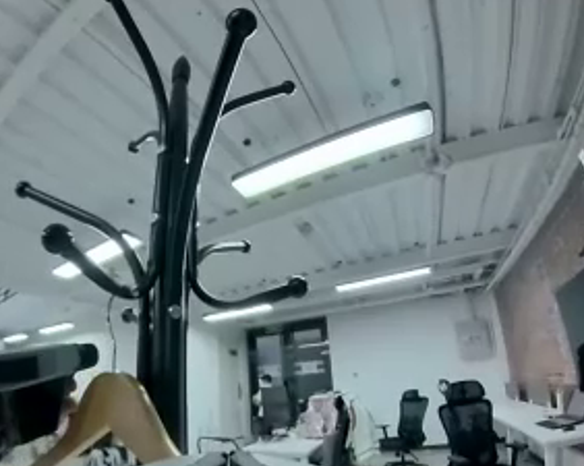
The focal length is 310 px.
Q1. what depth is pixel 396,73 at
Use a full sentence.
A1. Pixel 396,73 sits 73.0 inches from the camera.

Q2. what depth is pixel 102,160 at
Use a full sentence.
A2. Pixel 102,160 sits 81.6 inches from the camera.

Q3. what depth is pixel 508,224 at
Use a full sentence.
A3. Pixel 508,224 sits 148.8 inches from the camera.

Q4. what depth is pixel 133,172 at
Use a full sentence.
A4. Pixel 133,172 sits 89.0 inches from the camera.

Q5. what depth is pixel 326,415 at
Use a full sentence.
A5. Pixel 326,415 sits 117.4 inches from the camera.

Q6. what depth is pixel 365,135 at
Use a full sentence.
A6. Pixel 365,135 sits 68.2 inches from the camera.

